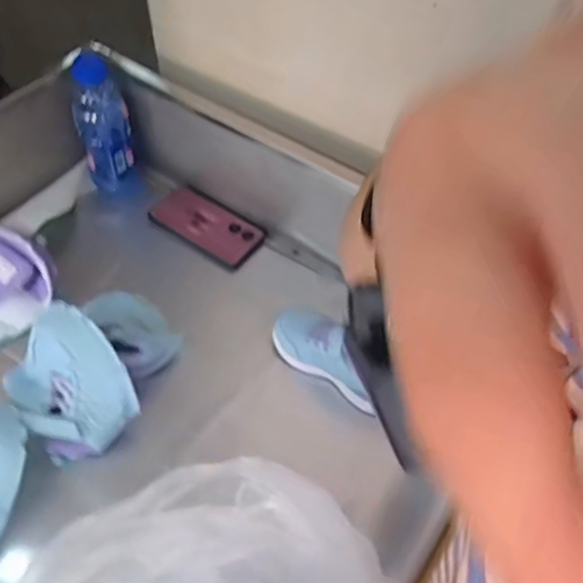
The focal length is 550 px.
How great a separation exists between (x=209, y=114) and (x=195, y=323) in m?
0.275

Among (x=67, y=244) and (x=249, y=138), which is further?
(x=67, y=244)

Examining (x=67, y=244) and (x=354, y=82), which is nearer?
(x=354, y=82)

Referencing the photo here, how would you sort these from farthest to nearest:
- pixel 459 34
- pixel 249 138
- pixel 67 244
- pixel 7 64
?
pixel 7 64 > pixel 67 244 > pixel 249 138 > pixel 459 34

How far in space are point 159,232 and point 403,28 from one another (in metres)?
0.434

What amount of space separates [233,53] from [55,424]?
50.8 cm

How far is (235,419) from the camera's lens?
24.74 inches

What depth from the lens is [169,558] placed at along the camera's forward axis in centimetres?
53.3

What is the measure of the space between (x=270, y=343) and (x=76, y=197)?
0.379 meters

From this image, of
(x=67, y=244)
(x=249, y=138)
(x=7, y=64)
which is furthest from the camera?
(x=7, y=64)

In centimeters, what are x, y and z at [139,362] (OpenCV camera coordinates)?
(-17.3, 8.0, 63.4)

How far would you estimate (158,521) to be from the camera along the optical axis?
54.3cm

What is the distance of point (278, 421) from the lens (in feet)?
2.096

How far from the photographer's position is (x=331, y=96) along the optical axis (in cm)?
73.0

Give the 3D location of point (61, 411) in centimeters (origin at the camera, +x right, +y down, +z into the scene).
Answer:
(-24.1, 12.5, 58.9)

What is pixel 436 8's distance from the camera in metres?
0.513

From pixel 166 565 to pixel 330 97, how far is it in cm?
57.9

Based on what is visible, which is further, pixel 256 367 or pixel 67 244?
pixel 67 244

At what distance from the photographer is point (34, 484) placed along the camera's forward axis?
58.9 cm

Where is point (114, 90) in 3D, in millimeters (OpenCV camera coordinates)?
(-244, -277, 757)

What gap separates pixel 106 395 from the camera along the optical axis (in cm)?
59.4

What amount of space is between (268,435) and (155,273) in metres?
0.300

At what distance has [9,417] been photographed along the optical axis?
1.912 ft
